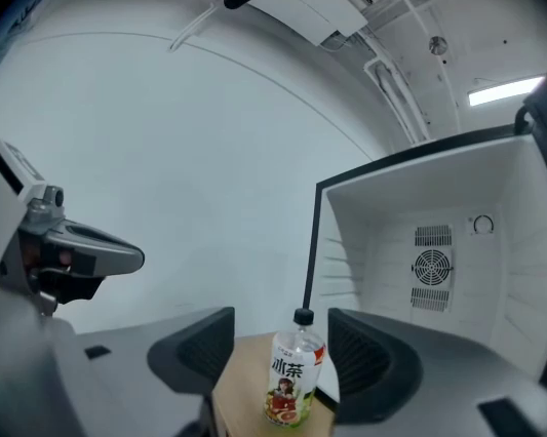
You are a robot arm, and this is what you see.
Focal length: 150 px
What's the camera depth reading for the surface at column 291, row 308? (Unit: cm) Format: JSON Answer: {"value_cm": 72.6}
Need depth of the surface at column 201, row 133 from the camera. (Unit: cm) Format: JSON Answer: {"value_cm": 62.2}
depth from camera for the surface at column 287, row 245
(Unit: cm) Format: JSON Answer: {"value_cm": 77.1}
